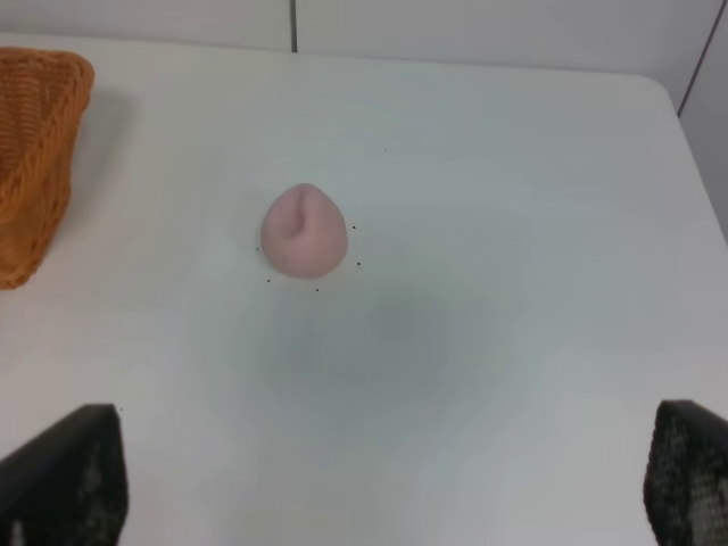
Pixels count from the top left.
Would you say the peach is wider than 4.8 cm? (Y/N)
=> Y
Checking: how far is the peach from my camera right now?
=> 48.0 cm
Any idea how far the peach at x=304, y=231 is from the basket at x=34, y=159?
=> 17.6 cm
